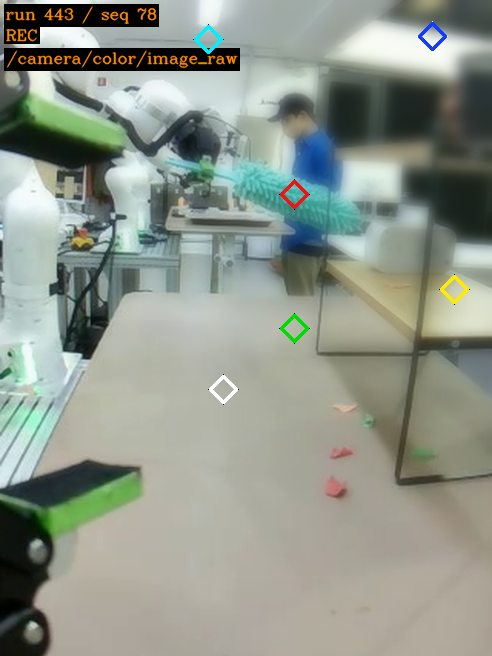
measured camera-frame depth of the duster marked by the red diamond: 107.6 centimeters
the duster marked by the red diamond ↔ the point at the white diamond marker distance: 48.3 centimeters
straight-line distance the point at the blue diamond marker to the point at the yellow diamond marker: 485.8 centimeters
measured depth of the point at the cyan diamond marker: 460.1 centimeters
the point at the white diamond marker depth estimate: 77.0 centimeters
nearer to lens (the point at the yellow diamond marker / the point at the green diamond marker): the point at the yellow diamond marker
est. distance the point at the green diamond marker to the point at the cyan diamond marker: 443.8 centimeters
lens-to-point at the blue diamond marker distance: 447.8 centimeters
